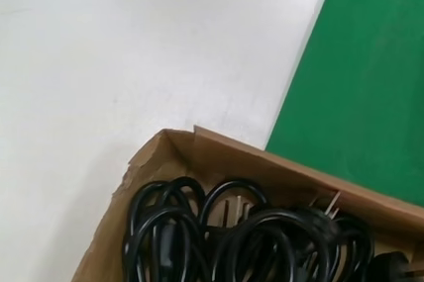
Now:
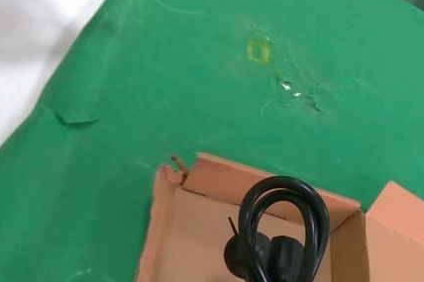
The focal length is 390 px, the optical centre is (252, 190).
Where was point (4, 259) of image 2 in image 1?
[373, 8]
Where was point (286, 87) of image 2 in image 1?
out of view
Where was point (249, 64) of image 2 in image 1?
out of view
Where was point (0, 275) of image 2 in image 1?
[372, 19]
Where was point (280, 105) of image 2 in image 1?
out of view
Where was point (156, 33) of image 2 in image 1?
out of view
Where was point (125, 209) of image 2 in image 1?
out of view
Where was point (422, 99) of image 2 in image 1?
out of view
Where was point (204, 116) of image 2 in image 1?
out of view
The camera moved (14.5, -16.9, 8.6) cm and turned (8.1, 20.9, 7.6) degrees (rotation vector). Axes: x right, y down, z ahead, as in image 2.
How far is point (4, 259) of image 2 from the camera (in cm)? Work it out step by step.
In image 1: (373, 8)
Lens distortion: small
Corrected for the turn = (373, 8) rotated by (-8.1, -20.9, -7.6) degrees = (205, 72)
Shift in x = 205 − 4 = 201 px
Pixels from centre = 205 − 252 = -47 px
Depth = (focal length × move right − pixels from centre × move ahead) / shift = (390 × 14.5 − (-47) × 8.6) / 201 = (5655 − (-404.2)) / 201 = 6059.2 / 201 = 30.1 cm
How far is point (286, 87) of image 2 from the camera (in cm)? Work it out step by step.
In image 1: out of view, so can't triangulate
Depth by eye ≈ 50.9 cm
